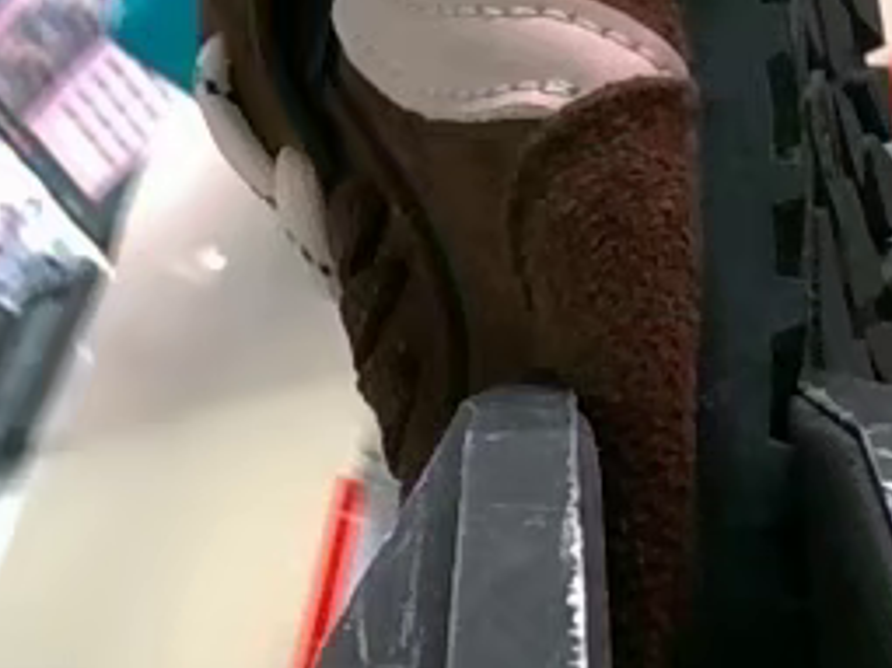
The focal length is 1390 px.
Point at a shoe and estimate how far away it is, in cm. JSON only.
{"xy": [543, 19], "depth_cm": 10.7}
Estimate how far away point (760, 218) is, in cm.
10.1
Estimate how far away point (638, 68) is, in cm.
10.6
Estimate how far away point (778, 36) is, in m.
0.11
